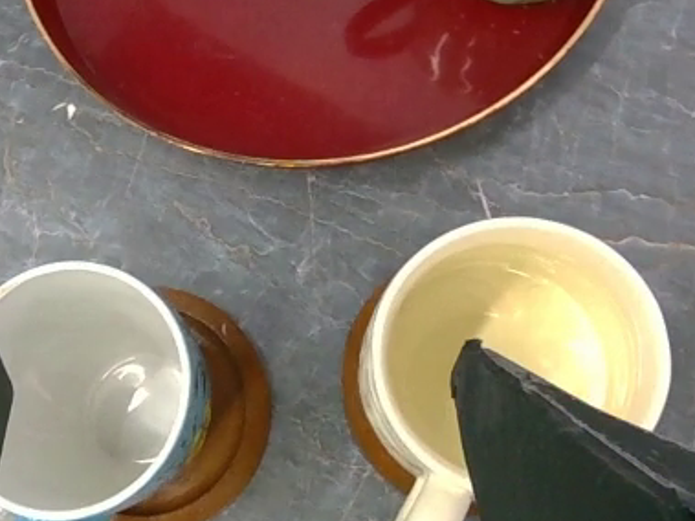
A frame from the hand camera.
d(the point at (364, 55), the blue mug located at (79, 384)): 8.1 inches
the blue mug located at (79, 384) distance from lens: 11.9 inches
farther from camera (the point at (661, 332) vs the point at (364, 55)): the point at (364, 55)
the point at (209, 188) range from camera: 14.8 inches
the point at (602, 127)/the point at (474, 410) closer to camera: the point at (474, 410)
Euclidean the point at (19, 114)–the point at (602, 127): 11.1 inches
